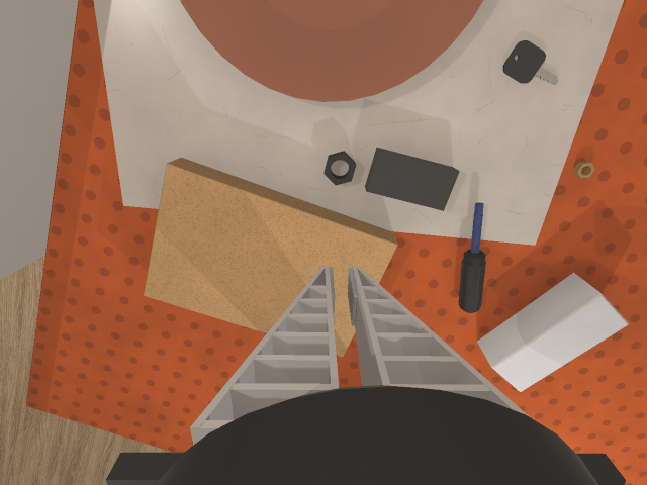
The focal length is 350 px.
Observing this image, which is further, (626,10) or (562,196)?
(562,196)

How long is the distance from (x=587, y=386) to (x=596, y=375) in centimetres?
1.8

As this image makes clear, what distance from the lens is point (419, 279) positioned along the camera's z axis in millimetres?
365

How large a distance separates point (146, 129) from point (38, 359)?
12.94 inches

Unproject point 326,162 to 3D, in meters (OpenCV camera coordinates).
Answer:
(0.002, -0.073, 0.319)

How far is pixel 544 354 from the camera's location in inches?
13.56

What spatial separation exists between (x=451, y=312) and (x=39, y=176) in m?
0.705

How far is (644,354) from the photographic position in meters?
0.392

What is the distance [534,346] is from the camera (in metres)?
0.341

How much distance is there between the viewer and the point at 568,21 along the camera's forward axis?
270mm

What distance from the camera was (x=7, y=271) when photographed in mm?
631

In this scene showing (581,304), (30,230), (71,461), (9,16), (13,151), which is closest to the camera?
(581,304)

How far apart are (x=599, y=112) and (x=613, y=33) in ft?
0.191

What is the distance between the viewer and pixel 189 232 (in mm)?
317

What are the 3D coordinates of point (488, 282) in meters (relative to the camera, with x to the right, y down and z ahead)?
(0.172, 0.042, 0.363)

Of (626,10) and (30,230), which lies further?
(30,230)

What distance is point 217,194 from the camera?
0.990 feet
